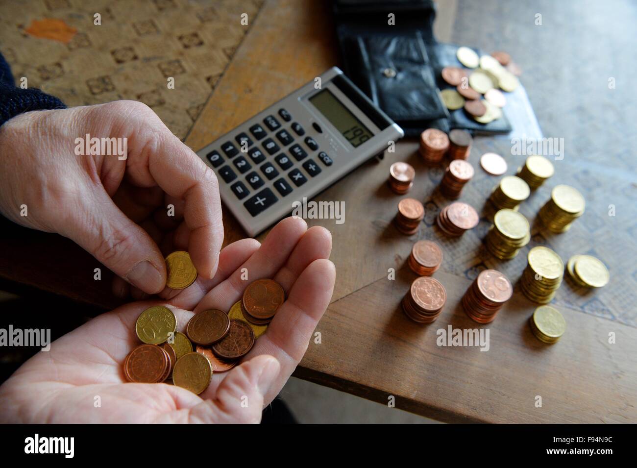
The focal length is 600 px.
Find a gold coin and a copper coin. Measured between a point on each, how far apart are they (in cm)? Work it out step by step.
Gold coin: at (155, 325), depth ≈ 29.4 cm
Copper coin: at (235, 341), depth ≈ 29.9 cm
Difference across the image ≈ 4.0 cm
Depth difference = 29.9 − 29.4 = 0.5 cm
Straight-line distance = √(difference across the image² + depth difference²) = √(4.0² + 0.5²) = 4.0 cm
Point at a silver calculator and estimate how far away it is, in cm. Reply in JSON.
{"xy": [296, 149], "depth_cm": 35.4}
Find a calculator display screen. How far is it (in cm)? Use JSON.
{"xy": [341, 118], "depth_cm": 36.4}
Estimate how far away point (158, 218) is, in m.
0.334
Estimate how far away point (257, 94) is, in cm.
39.2
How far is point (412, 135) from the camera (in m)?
0.378
